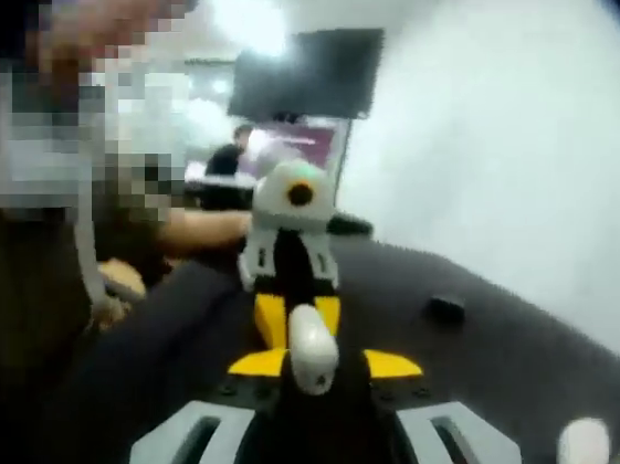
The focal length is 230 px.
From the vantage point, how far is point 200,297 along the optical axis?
0.213m

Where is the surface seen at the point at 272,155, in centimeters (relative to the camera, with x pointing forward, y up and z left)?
(22.0, 7.6, 3.8)

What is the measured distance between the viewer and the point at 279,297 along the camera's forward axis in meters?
0.171

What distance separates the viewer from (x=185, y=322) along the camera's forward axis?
16.6 centimetres

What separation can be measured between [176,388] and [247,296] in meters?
0.144

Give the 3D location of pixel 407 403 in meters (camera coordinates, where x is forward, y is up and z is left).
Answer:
(0.057, -0.057, -0.032)

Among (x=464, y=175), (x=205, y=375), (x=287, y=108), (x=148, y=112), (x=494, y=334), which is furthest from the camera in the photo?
(x=148, y=112)

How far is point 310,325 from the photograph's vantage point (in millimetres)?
135

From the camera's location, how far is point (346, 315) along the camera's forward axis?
236 mm

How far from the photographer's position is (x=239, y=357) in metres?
0.142

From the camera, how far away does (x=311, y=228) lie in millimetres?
240

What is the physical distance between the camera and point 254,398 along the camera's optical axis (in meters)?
0.062

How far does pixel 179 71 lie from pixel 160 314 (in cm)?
341.5

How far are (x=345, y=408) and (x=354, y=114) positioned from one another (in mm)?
755

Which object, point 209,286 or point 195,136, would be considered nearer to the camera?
point 209,286

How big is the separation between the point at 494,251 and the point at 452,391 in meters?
0.575

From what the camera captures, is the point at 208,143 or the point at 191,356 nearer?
the point at 191,356

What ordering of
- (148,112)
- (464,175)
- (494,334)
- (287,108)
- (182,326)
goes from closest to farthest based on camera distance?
(182,326) < (494,334) < (464,175) < (287,108) < (148,112)

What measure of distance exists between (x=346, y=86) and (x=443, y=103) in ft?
1.605

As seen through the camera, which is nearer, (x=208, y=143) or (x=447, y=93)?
(x=447, y=93)

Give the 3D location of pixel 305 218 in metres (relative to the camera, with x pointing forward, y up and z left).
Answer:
(0.227, 0.013, 0.004)

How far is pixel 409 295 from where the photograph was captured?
0.321 m

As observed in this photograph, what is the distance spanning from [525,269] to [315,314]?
1.875ft
